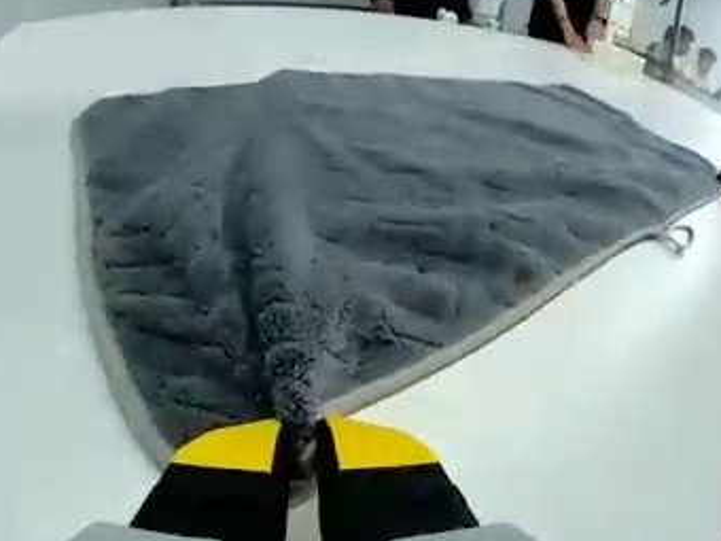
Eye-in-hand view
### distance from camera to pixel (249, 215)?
About 20.1 centimetres.

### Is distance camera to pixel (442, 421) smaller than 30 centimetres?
Yes.

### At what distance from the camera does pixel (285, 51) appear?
About 53.4 centimetres from the camera.

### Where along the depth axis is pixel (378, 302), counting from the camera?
About 17.5 centimetres.

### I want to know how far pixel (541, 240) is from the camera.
Around 23.5 centimetres.

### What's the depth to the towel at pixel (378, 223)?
It's about 21.5 centimetres away.

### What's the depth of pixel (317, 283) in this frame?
Roughly 17.5 centimetres.

